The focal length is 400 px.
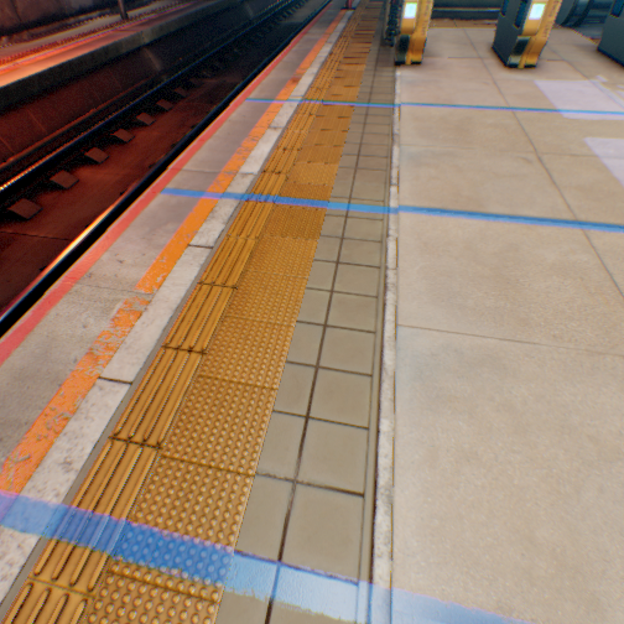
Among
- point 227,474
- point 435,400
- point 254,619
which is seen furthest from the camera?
point 435,400

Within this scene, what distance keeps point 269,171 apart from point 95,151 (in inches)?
195

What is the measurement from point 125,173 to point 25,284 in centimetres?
305

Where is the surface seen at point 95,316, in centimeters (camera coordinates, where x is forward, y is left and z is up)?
(269, 153, -3)

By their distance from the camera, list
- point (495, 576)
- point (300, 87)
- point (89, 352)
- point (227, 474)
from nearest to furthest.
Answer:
point (495, 576)
point (227, 474)
point (89, 352)
point (300, 87)

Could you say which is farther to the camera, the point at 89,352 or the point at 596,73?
the point at 596,73

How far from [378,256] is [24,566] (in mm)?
2795

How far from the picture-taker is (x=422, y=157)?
4496 millimetres

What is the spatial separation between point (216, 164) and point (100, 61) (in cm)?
743

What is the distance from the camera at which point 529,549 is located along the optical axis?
1.79 metres

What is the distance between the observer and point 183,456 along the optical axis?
2.01 meters

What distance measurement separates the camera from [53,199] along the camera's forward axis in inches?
242

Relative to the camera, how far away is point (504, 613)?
5.36 feet

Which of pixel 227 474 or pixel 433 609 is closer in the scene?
pixel 433 609

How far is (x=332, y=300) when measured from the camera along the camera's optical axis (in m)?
2.85

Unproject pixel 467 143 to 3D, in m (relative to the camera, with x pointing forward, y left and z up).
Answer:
(4.81, -1.86, 2.06)

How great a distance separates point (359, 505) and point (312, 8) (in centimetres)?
2668

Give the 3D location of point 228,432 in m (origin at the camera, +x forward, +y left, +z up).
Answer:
(2.11, 0.45, -0.63)

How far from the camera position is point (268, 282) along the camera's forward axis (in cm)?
296

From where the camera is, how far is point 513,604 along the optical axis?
1656 millimetres

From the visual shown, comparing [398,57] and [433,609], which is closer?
[433,609]

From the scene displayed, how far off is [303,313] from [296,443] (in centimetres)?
94

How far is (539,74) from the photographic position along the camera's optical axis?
6945 millimetres
